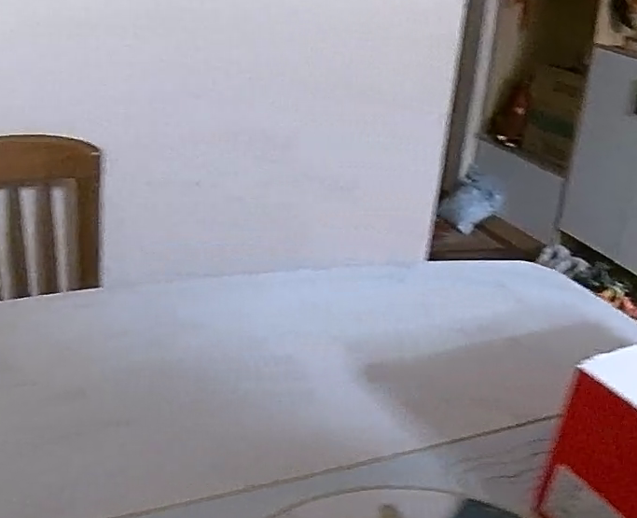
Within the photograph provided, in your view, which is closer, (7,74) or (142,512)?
(142,512)

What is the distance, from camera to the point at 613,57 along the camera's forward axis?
245.2 centimetres

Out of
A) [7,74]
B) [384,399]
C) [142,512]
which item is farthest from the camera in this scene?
[7,74]

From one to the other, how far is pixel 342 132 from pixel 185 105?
322 mm

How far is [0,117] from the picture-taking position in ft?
3.61

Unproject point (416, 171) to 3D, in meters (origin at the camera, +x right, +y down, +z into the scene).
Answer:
(0.206, -0.191, 1.491)

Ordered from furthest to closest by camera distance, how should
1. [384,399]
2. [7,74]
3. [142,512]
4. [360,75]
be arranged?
1. [360,75]
2. [7,74]
3. [384,399]
4. [142,512]

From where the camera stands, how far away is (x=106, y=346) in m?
0.55

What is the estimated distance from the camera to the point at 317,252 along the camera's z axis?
1.46 metres

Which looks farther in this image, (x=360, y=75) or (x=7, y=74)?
(x=360, y=75)

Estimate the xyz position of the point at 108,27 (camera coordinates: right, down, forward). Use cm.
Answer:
(-35.4, -40.8, 112.7)

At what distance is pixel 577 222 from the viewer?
2.68 meters

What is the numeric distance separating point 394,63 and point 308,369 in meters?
0.97

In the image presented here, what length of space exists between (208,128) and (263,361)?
800mm

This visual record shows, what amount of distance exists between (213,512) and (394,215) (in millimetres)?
1168

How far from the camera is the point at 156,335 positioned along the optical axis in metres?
0.57

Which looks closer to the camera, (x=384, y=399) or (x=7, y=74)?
(x=384, y=399)

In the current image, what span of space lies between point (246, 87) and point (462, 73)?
211.6 centimetres

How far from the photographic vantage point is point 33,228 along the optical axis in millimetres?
1173

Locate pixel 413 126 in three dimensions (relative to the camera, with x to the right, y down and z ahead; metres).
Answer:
(0.195, -0.281, 1.450)

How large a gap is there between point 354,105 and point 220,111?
0.27 metres

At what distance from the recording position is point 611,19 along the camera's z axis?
2.51 m

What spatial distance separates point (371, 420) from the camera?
1.620 feet
